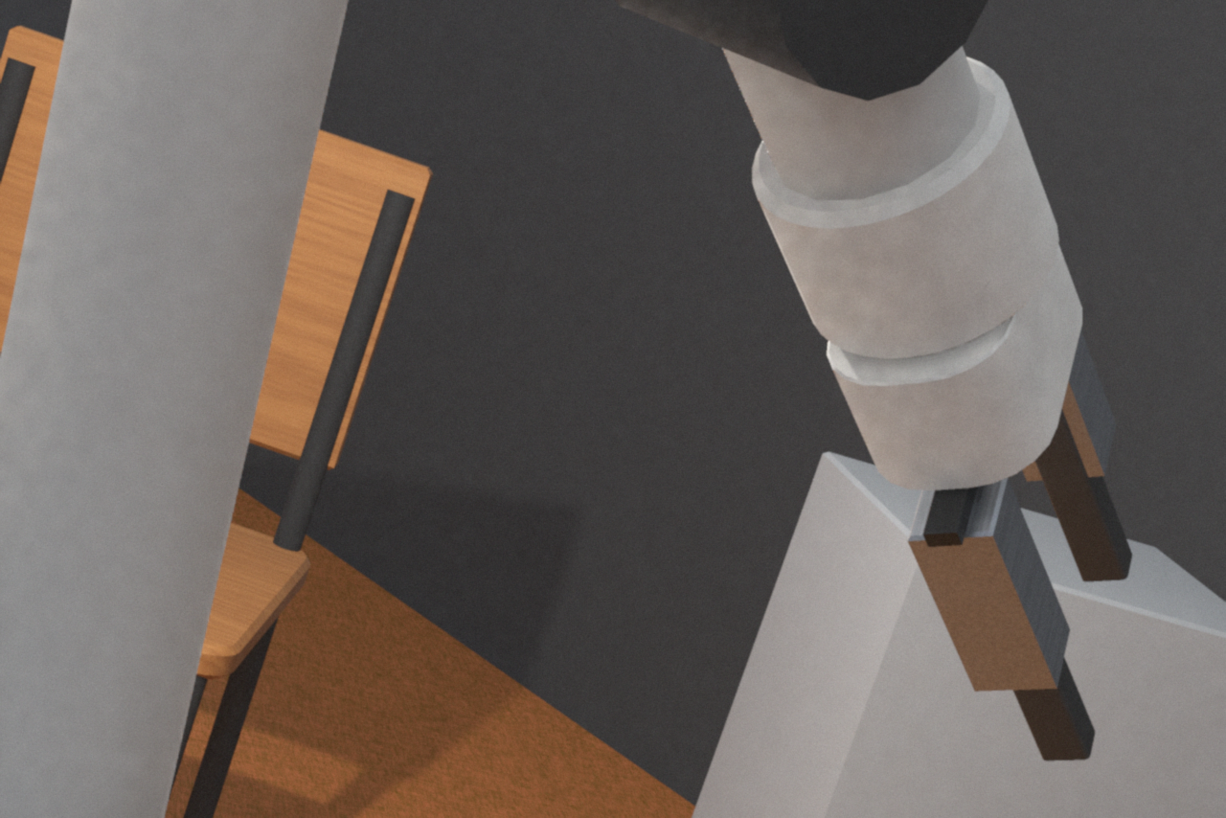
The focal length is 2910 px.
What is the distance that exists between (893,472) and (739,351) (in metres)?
3.256

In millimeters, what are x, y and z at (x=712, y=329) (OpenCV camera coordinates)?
(139, -112, 4093)

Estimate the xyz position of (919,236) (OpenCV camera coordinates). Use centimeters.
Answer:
(7.8, -4.4, 74.0)

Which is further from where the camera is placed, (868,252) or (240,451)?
(868,252)

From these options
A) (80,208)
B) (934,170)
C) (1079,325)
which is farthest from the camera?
(1079,325)

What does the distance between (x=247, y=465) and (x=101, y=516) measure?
425.0 centimetres

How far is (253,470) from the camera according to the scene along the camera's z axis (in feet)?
15.848

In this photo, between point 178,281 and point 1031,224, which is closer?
point 178,281

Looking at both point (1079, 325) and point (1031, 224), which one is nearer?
point (1031, 224)

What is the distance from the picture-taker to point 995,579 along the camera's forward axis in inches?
31.25

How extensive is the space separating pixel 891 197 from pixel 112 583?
0.228 m

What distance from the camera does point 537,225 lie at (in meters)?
4.387

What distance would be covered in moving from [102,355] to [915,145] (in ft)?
0.741

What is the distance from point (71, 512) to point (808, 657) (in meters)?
2.093

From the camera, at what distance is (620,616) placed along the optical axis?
415.8 cm

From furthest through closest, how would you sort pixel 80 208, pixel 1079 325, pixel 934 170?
pixel 1079 325 → pixel 934 170 → pixel 80 208

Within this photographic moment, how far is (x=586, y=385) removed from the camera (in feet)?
13.998

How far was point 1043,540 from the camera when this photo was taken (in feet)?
8.921

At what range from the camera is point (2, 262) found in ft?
9.131

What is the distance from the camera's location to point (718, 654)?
4.008 meters

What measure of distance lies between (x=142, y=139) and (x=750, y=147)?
3503mm

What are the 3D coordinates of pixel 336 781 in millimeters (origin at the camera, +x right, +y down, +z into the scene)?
(-343, 462, 3620)

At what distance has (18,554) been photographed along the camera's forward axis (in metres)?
0.628
